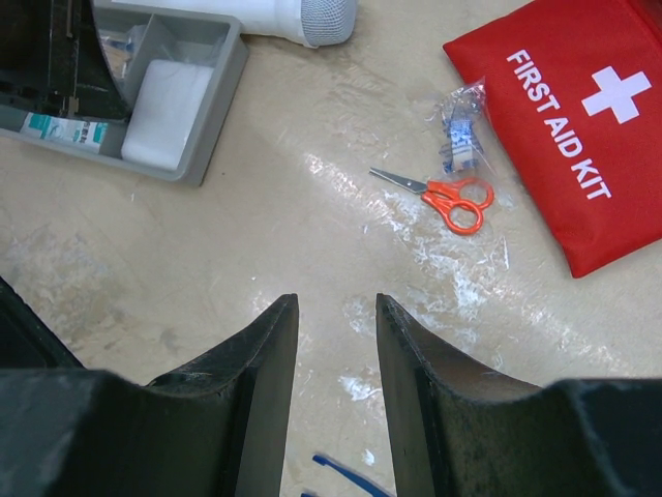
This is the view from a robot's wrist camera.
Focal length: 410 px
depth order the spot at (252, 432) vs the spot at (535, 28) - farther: The spot at (535, 28).
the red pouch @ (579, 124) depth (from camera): 25.2 cm.
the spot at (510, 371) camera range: 26.6 cm.
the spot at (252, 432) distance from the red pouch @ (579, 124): 26.8 cm.
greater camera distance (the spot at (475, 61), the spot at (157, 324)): The spot at (157, 324).
